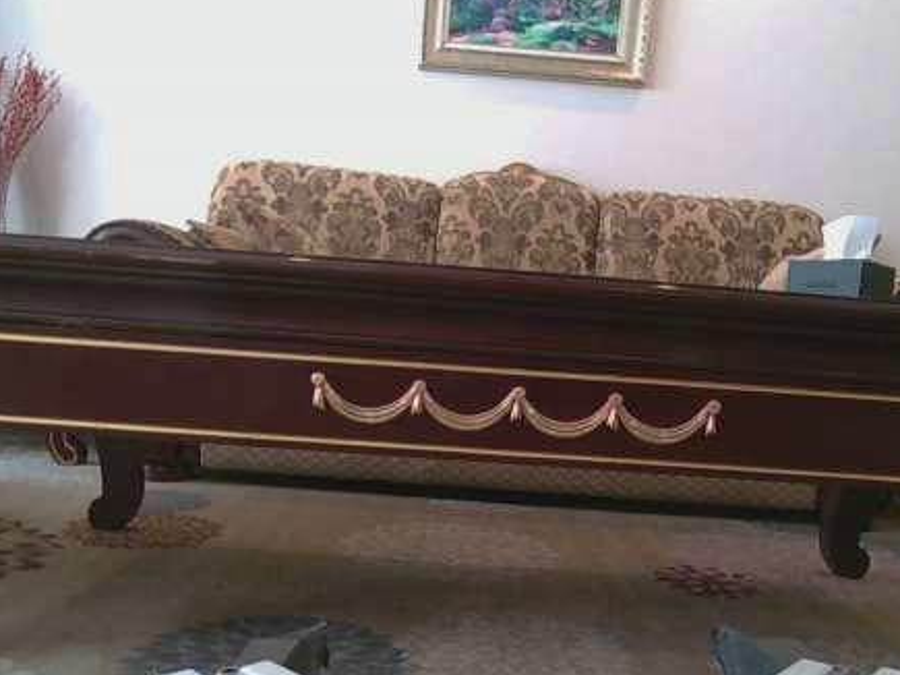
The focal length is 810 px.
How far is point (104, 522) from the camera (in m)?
1.610
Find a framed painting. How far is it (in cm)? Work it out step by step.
Position in the image: (555, 15)
Opposite edges: (427, 3), (650, 20)
Size in pixels = √((650 − 427)² + (20 − 3)²) = 224 px
True size ≈ 77.4 cm
Distance from the camera = focal length × true size / size in pixels = 810 × 77.4 / 224 = 279.9 cm
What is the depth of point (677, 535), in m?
1.918
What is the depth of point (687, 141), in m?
2.872
